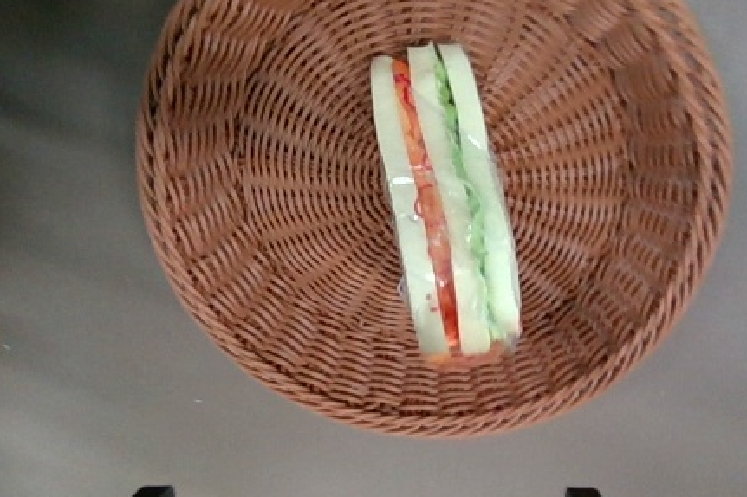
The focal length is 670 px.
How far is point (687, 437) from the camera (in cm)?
46.1
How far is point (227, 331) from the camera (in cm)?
38.0
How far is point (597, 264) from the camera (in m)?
0.390
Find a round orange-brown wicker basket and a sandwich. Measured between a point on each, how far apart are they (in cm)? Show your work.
Round orange-brown wicker basket: at (267, 170), depth ≈ 37.8 cm
Sandwich: at (444, 203), depth ≈ 29.9 cm
Gap across the image ≈ 10.1 cm
Depth gap = 37.8 - 29.9 = 7.9 cm
Distance = √(gap across the image² + depth gap²) = √(10.1² + 7.9²) = 12.8 cm
